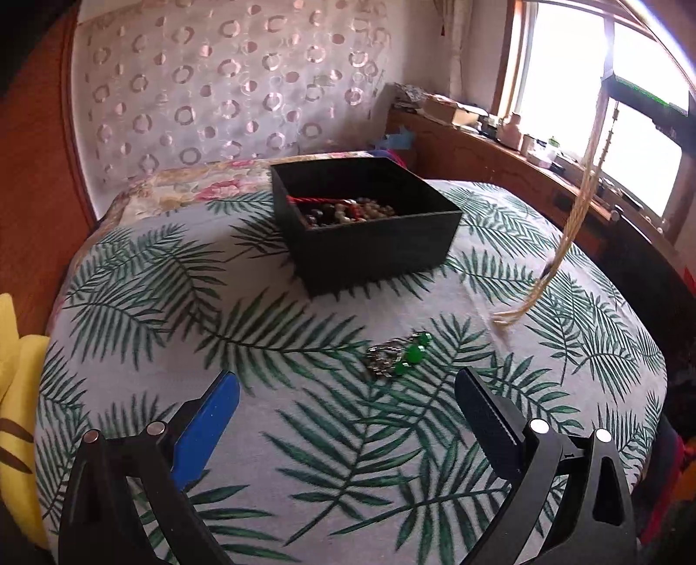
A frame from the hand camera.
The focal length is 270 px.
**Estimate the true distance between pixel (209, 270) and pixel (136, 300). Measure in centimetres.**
Somewhere around 7.2 cm.

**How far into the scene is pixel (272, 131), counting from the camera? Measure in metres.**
Somewhere near 1.675 m.

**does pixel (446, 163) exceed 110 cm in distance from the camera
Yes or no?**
yes

